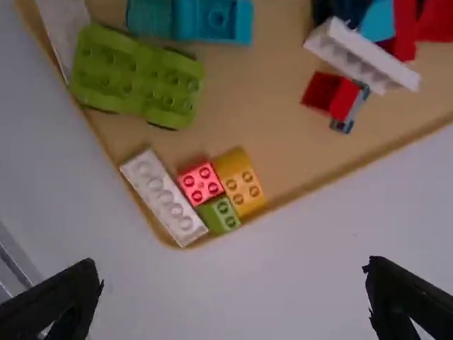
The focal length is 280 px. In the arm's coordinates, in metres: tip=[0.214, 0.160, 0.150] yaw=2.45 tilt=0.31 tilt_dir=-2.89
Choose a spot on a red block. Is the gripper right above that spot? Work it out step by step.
Red block: pixel (200, 183)
Spot straight below the gripper: (200, 174)
Error right in the picture: about -0.001 m
Error up in the picture: about -0.008 m
Picture right, in the arm's axes = (cos(yaw), sin(yaw)) = (cos(2.45), sin(2.45)) = (-0.770, 0.638)
Picture up, in the arm's axes = (-sin(yaw), cos(yaw)) = (-0.638, -0.770)
Move = error right * picture right + error up * picture up = -0.001 * (-0.770, 0.638) + (-0.008) * (-0.638, -0.770) = (0.006, 0.006) m
Target = tip + move = (0.214, 0.160) + (0.006, 0.006) = (0.220, 0.166) m
Distance to move = sqrt(0.006^2 + 0.006^2) = 0.008 m
Lined up (within 0.02 m)? 0.008 < 0.02, so yes
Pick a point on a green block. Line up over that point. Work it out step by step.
Green block: pixel (124, 76)
Spot straight below the gripper: (200, 174)
Error right in the picture: about -0.056 m
Error up in the picture: about 0.083 m
Picture right, in the arm's axes = (cos(yaw), sin(yaw)) = (cos(2.45), sin(2.45)) = (-0.770, 0.638)
Picture up, in the arm's axes = (-sin(yaw), cos(yaw)) = (-0.638, -0.770)
Move = error right * picture right + error up * picture up = -0.056 * (-0.770, 0.638) + 0.083 * (-0.638, -0.770) = (-0.010, -0.100) m
Target = tip + move = (0.214, 0.160) + (-0.010, -0.100) = (0.204, 0.060) m
Distance to move = sqrt((-0.010)^2 + (-0.100)^2) = 0.100 m
Lined up to begin with (within 0.02 m)? 0.100 >= 0.02, so no
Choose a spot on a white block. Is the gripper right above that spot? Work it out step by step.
White block: pixel (145, 173)
Spot straight below the gripper: (200, 174)
Error right in the picture: about -0.049 m
Error up in the picture: about 0.002 m
Picture right, in the arm's axes = (cos(yaw), sin(yaw)) = (cos(2.45), sin(2.45)) = (-0.770, 0.638)
Picture up, in the arm's axes = (-sin(yaw), cos(yaw)) = (-0.638, -0.770)
Move = error right * picture right + error up * picture up = -0.049 * (-0.770, 0.638) + 0.002 * (-0.638, -0.770) = (0.036, -0.033) m
Target = tip + move = (0.214, 0.160) + (0.036, -0.033) = (0.250, 0.127) m
Distance to move = sqrt(0.036^2 + (-0.033)^2) = 0.049 m
Lined up (within 0.02 m)? 0.049 >= 0.02, so no
